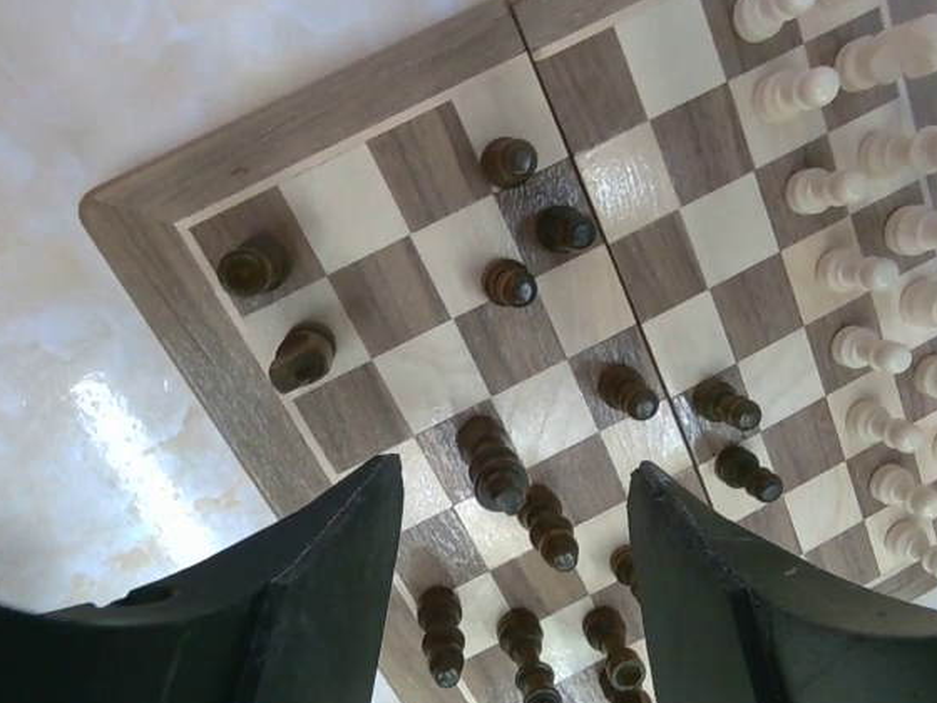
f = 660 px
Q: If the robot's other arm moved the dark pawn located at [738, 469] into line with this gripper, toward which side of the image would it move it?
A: left
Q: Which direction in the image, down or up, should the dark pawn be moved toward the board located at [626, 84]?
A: up
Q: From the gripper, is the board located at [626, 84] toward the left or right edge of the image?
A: right
